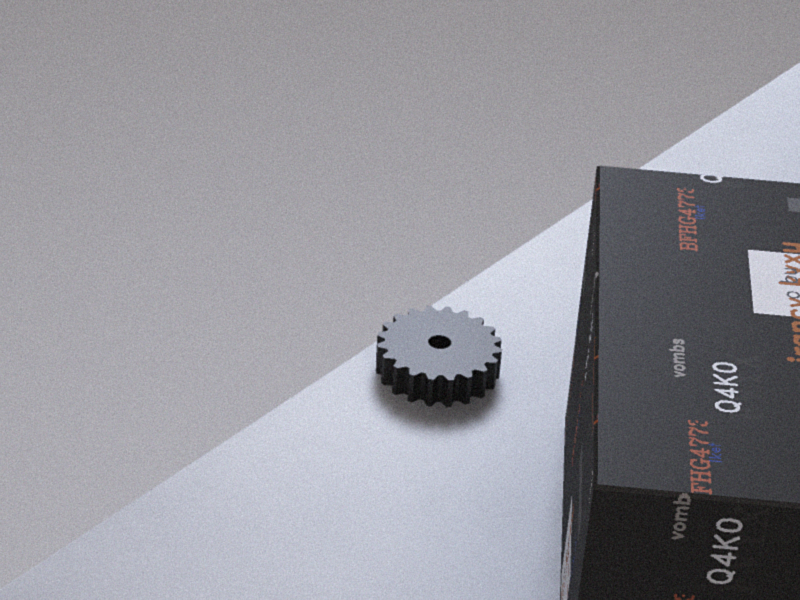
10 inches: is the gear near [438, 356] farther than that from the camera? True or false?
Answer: True.
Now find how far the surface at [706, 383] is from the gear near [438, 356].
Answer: Roughly 5.2 inches.
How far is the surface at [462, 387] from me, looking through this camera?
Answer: Roughly 22.5 inches.
